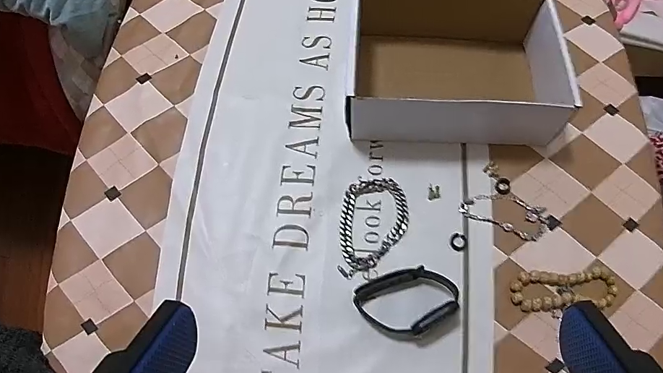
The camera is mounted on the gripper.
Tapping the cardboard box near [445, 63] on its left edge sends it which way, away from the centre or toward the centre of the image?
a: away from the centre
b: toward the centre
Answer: a: away from the centre
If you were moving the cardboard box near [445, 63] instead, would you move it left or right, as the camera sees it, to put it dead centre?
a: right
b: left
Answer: b: left
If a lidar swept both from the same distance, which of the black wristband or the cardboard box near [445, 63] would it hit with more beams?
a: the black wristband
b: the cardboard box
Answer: b: the cardboard box
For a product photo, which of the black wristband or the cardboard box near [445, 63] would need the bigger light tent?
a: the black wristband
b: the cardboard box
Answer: b: the cardboard box
